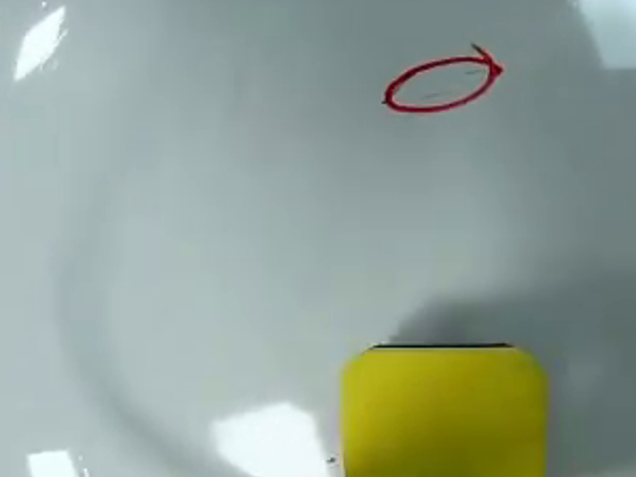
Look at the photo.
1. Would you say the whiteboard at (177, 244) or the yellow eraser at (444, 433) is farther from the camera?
the whiteboard
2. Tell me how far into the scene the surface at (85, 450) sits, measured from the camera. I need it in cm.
About 17.0 centimetres from the camera.
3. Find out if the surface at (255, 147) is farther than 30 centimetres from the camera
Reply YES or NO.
NO
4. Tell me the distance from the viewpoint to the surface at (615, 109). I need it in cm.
About 13.1 centimetres.
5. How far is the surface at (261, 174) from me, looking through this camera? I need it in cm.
That's 16.3 centimetres.
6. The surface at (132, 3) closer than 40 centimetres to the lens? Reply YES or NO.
YES
